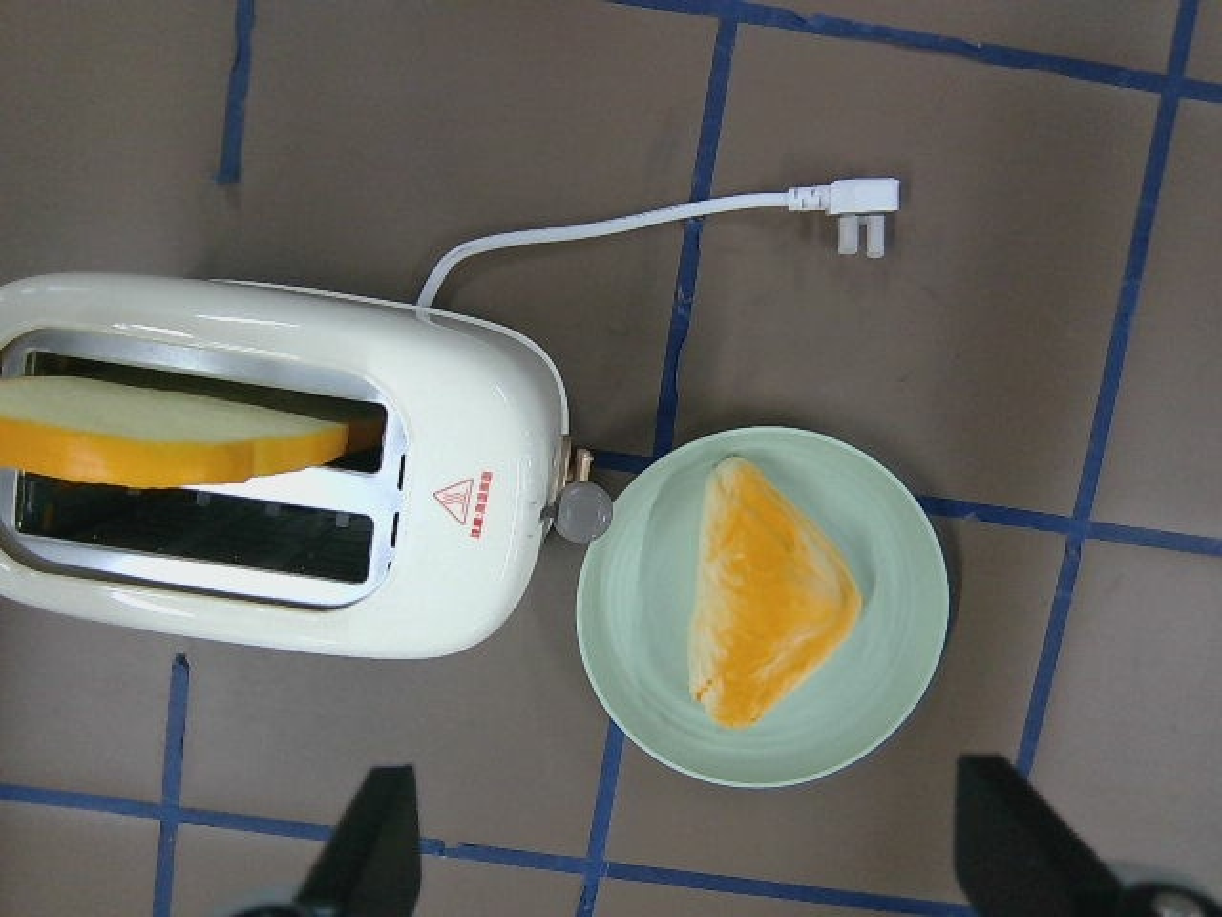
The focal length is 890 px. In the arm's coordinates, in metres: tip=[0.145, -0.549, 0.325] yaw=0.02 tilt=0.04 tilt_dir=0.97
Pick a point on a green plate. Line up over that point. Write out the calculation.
Green plate: pixel (638, 572)
Going straight down, the gripper lands at: (625, 522)
Gap right in the image ≈ 0.007 m
Gap up in the image ≈ -0.029 m
Image right, in the arm's axes = (cos(yaw), sin(yaw)) = (cos(0.02), sin(0.02)) = (1.000, 0.020)
Image up, in the arm's axes = (-sin(yaw), cos(yaw)) = (-0.020, 1.000)
Move = gap right × image right + gap up × image up = 0.007 × (1.000, 0.020) + (-0.029) × (-0.020, 1.000) = (0.008, -0.029) m
Target = tip + move = (0.145, -0.549) + (0.008, -0.029) = (0.153, -0.578) m
Length of the move = √(0.008² + (-0.029)²) = 0.030 m
Lined up before moving (within 0.02 m)? 0.030 ≥ 0.02, so no
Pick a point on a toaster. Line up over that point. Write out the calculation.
Toaster: pixel (396, 553)
Going straight down, the gripper lands at: (625, 522)
Gap right in the image ≈ -0.088 m
Gap up in the image ≈ 0.013 m (measured parallel to the ground, though from here the point appears below the landing spot)
Image right, in the arm's axes = (cos(yaw), sin(yaw)) = (cos(0.02), sin(0.02)) = (1.000, 0.020)
Image up, in the arm's axes = (-sin(yaw), cos(yaw)) = (-0.020, 1.000)
Move = gap right × image right + gap up × image up = -0.088 × (1.000, 0.020) + 0.013 × (-0.020, 1.000) = (-0.088, 0.011) m
Target = tip + move = (0.145, -0.549) + (-0.088, 0.011) = (0.057, -0.538) m
Length of the move = √((-0.088)² + 0.011²) = 0.089 m
Lined up before moving (within 0.02 m)? 0.089 ≥ 0.02, so no
